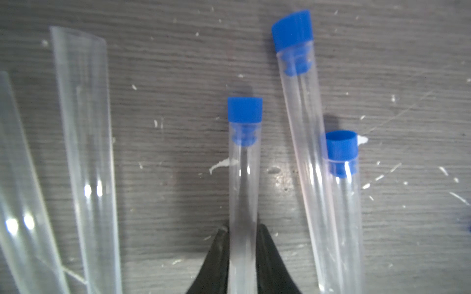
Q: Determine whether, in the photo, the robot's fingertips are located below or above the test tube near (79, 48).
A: below
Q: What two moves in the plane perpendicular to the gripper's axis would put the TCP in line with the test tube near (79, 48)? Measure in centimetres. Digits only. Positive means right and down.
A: (-6.4, -9.0)
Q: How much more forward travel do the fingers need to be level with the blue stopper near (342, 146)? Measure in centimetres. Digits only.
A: 0.9
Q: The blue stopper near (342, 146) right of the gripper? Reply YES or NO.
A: YES
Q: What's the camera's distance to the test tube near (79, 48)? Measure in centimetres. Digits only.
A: 6.7
